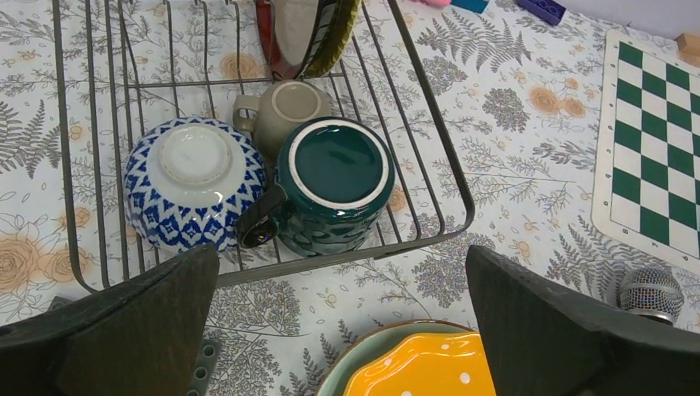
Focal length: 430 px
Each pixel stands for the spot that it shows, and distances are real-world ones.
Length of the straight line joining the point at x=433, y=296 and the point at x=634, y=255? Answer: 24.0 cm
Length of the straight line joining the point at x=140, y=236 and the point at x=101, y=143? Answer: 9.7 cm
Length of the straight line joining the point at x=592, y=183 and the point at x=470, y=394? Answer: 29.4 cm
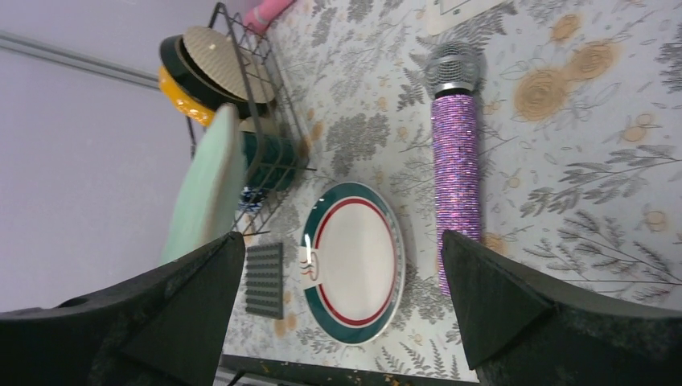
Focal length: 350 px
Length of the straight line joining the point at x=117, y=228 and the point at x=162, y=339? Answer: 83.6 cm
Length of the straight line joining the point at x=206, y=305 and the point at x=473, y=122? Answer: 28.2 cm
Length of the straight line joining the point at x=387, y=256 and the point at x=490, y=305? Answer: 30.9 cm
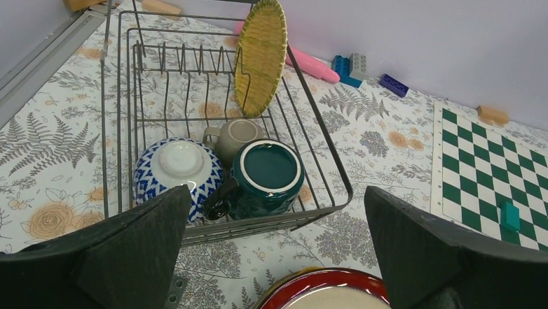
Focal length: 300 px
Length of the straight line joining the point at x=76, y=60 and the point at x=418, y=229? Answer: 57.4 cm
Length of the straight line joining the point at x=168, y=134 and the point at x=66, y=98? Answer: 16.0 cm
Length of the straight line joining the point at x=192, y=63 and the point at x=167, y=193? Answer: 48.2 cm
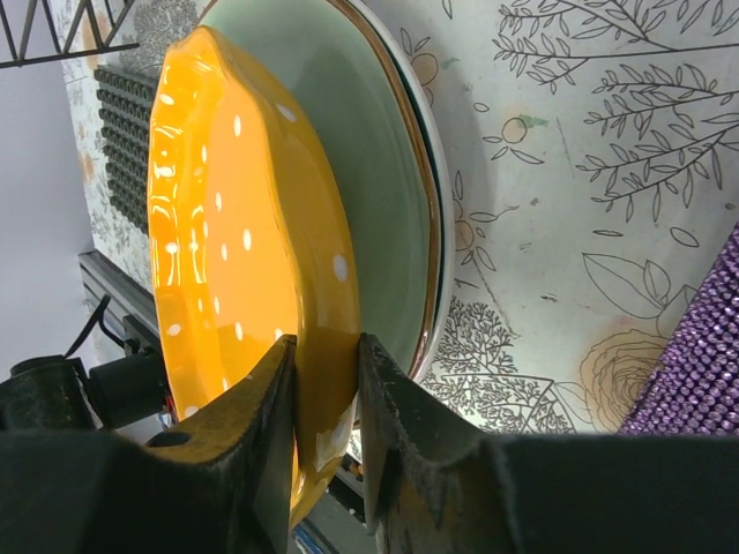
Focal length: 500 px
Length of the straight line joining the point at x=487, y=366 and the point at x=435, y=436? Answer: 12.1 cm
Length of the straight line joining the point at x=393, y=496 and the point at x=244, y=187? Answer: 13.9 cm
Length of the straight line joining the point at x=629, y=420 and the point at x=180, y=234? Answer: 21.1 cm
